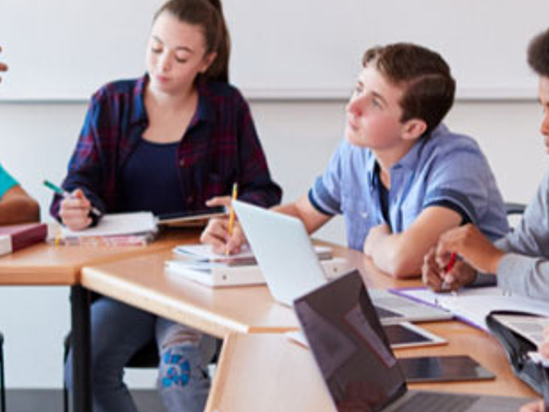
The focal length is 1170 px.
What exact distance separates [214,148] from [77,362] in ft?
2.37

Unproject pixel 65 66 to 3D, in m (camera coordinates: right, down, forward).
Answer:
(-0.67, -0.44, 3.70)

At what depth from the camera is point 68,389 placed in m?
3.24

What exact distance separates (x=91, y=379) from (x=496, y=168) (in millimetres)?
1534

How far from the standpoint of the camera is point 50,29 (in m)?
3.69

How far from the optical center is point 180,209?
3172 millimetres

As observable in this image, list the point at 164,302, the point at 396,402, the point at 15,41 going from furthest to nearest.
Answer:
the point at 15,41
the point at 164,302
the point at 396,402

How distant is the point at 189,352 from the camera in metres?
2.72

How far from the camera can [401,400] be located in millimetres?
1597

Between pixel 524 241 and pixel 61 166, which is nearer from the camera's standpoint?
pixel 524 241

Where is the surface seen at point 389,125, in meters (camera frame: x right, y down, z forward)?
(0.26, -0.18, 2.66)

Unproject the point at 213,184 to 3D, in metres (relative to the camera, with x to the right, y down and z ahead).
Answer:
(-0.16, -0.06, 3.14)

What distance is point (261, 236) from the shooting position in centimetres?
214

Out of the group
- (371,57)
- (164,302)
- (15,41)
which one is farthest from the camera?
(15,41)

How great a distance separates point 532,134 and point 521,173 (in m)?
0.13

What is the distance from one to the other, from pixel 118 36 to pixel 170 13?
70 centimetres

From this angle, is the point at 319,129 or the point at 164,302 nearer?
the point at 164,302

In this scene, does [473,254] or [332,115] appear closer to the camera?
[473,254]

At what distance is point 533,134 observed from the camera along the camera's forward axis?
12.2ft

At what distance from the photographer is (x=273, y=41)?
12.0 ft

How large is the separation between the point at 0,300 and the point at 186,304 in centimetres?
180

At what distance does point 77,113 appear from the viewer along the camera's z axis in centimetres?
375

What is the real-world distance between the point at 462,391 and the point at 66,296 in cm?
237
